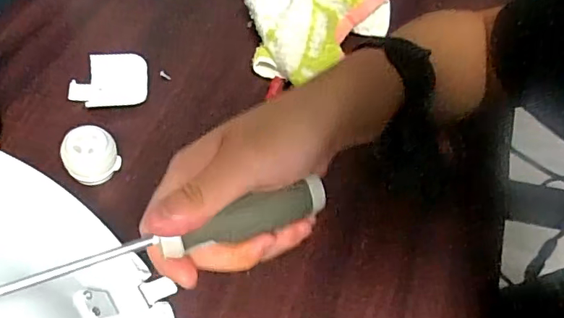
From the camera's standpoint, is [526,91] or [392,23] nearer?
[526,91]

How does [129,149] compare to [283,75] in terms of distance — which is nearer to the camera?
[129,149]

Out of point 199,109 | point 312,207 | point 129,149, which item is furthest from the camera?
point 199,109

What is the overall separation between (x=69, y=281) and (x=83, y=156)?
5.13 inches

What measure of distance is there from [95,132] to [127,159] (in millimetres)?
39

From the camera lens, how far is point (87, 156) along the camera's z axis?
422 millimetres

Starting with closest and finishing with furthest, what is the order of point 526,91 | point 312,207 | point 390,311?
1. point 312,207
2. point 390,311
3. point 526,91

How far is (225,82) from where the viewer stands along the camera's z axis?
532mm

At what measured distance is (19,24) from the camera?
0.653 m

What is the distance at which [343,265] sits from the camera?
381 mm

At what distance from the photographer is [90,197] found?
1.428 feet

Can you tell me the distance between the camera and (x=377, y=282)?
1.213 feet

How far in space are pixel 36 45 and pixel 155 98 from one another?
26.6 centimetres

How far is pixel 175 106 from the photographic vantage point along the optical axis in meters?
0.511

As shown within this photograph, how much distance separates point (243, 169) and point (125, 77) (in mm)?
341

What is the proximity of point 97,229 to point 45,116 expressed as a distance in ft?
0.680

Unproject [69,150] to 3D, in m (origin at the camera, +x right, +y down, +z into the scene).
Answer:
(-0.181, -0.007, 0.419)

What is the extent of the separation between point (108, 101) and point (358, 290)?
30.5 centimetres

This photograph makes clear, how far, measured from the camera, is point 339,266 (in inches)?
14.98

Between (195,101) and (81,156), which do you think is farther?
(195,101)

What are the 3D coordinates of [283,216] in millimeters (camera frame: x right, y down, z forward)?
(1, 29, 254)

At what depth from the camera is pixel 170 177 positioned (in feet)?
0.820

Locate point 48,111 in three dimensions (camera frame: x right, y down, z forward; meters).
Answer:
(-0.242, -0.050, 0.511)
